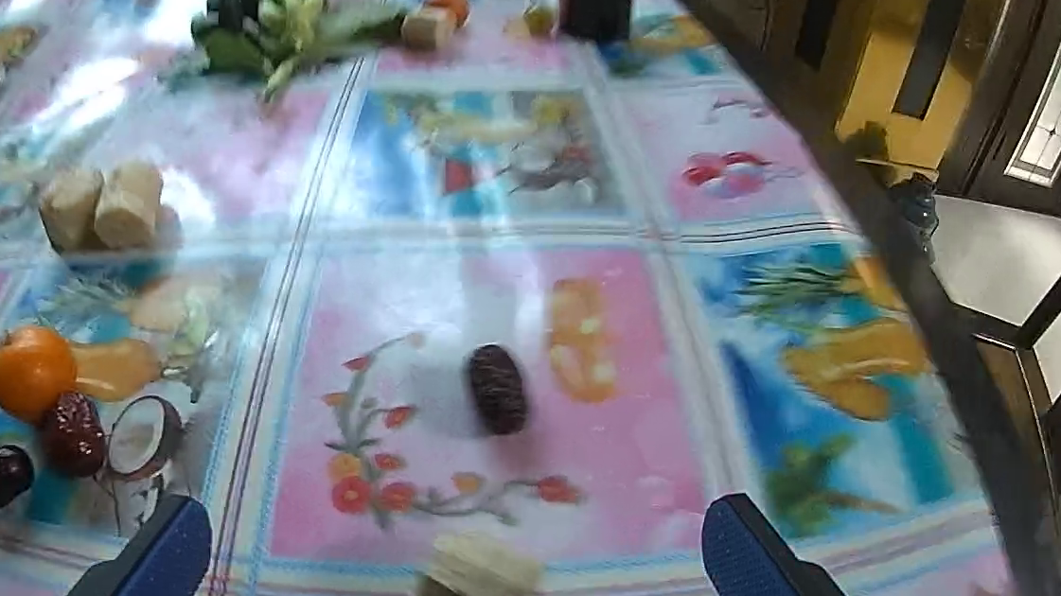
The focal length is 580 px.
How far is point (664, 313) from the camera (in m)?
0.207
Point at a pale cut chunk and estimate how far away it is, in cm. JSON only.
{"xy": [480, 582], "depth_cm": 12.4}
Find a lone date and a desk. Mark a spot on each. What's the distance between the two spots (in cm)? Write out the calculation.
Lone date: pixel (498, 389), depth ≈ 16.9 cm
Desk: pixel (462, 166), depth ≈ 26.8 cm
Difference in the image plane ≈ 9.6 cm
Depth difference = 26.8 - 16.9 = 9.9 cm
Total distance = √(difference in the image plane² + depth difference²) = √(9.6² + 9.9²) = 13.8 cm
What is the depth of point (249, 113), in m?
0.314
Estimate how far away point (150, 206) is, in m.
0.234
